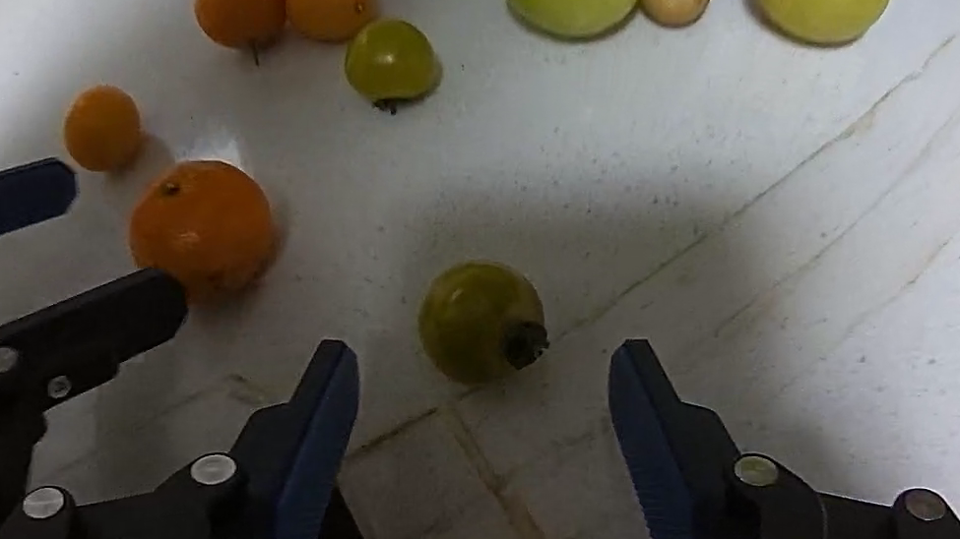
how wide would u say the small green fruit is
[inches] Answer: 1.1 inches
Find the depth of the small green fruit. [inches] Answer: 5.0 inches
